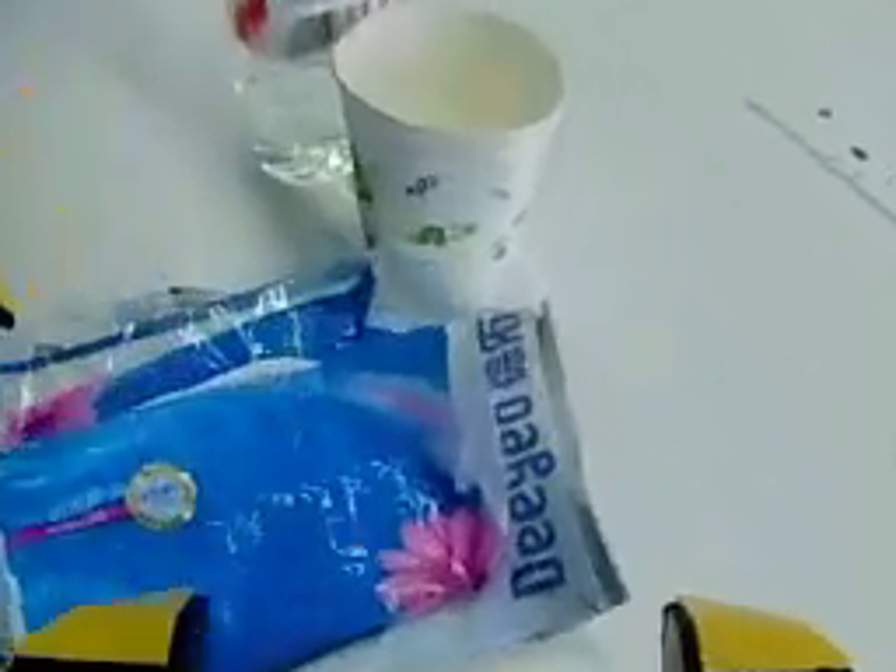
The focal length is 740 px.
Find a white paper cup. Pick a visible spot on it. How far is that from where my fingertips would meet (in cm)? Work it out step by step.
Where the fingertips would meet: at (484, 581), depth: about 12.8 cm
White paper cup: at (449, 92), depth: about 22.0 cm
Forward = object depth - fingertip depth = 22.0 - 12.8 = 9.2 cm
Right of the fingertips: about -0.3 cm
Down from the fingertips: about -11.2 cm
Distance = sqrt(forward^2 + right^2 + down^2) = sqrt(9.2^2 + (-0.3)^2 + (-11.2)^2) = 14.5 cm
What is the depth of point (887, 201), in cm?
31.0
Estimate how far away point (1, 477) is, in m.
0.147
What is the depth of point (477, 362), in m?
0.186
